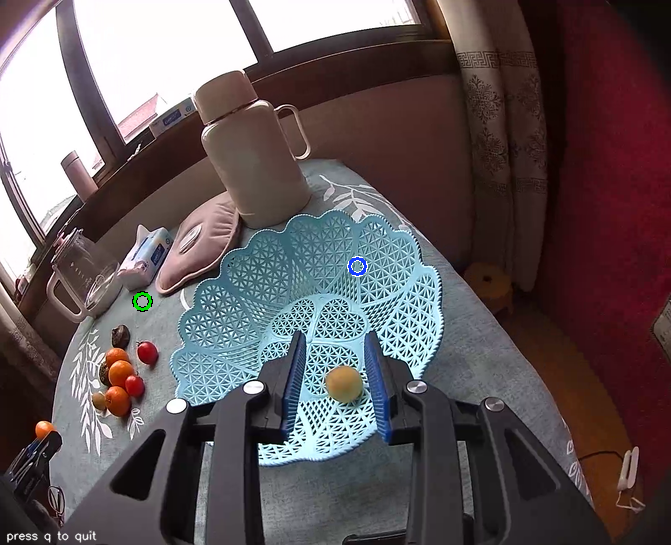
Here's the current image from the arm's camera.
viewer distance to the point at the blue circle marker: 23.6 centimetres
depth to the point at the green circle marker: 36.2 centimetres
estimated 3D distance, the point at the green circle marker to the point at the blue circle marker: 38.2 centimetres
